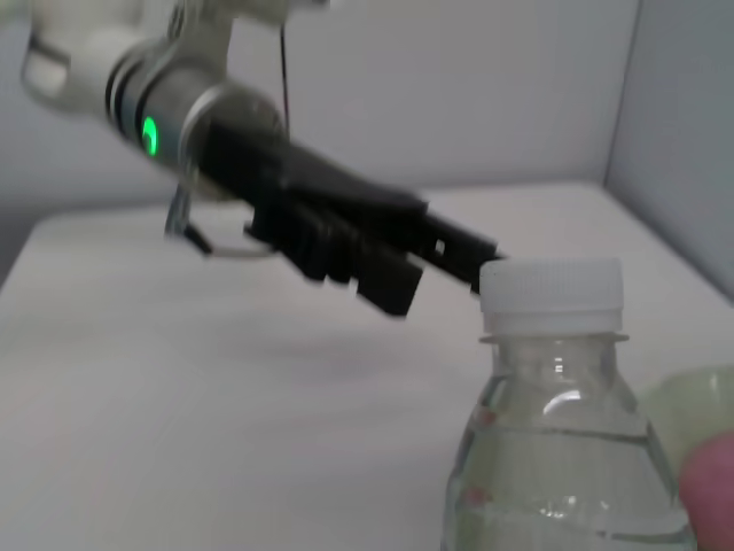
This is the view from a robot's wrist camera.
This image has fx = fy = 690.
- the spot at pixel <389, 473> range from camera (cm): 41.7
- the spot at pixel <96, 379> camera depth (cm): 48.9
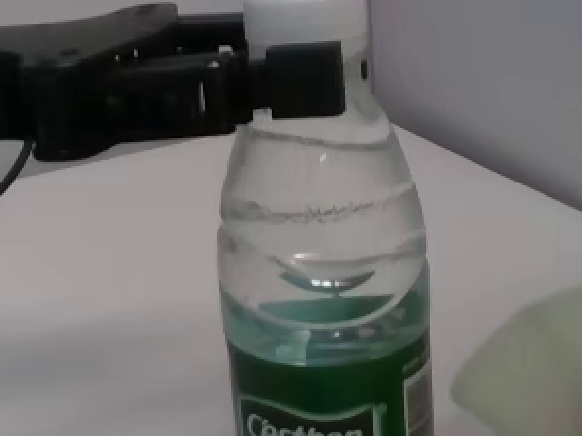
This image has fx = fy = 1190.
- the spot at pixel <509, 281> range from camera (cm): 56.8
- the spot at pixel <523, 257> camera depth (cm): 59.0
